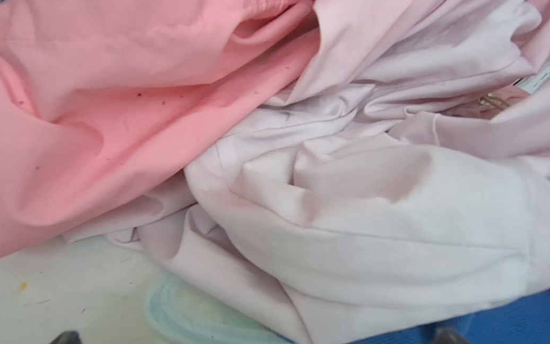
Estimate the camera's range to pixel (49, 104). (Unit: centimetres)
15
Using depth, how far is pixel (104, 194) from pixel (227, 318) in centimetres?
10
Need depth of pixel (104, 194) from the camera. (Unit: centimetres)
17
